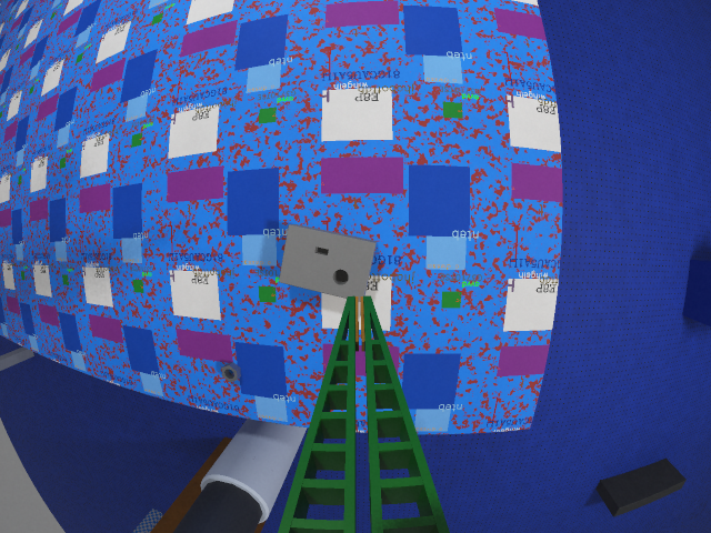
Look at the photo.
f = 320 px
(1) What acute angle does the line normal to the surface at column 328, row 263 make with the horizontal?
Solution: 90 degrees
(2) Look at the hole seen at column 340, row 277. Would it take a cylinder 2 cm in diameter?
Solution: no
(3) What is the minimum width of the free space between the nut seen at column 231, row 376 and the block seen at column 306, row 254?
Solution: 10 cm
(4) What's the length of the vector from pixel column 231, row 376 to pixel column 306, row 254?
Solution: 14 cm
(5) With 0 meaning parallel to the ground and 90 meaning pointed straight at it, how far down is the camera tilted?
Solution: 80 degrees
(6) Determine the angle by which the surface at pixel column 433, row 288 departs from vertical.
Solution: 90 degrees
